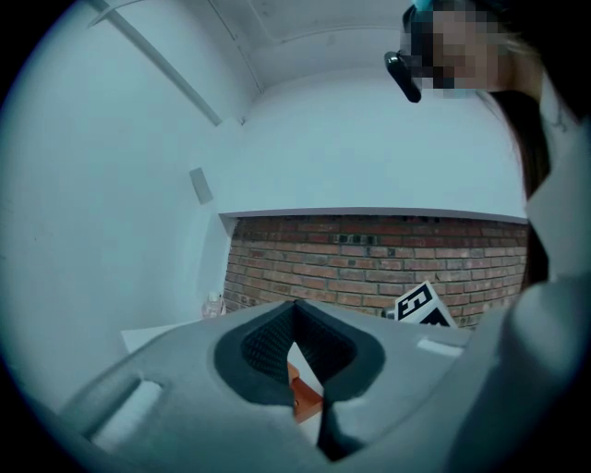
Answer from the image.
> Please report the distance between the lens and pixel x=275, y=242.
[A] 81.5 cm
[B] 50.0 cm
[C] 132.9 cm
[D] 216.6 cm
[A]
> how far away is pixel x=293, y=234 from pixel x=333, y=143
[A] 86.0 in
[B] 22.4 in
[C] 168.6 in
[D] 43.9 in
[B]
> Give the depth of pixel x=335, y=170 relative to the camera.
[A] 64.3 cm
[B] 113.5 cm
[A]
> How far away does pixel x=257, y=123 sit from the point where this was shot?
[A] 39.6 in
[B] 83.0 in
[A]
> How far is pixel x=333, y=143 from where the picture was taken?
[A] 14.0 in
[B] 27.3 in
[B]
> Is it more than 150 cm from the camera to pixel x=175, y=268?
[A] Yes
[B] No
[B]
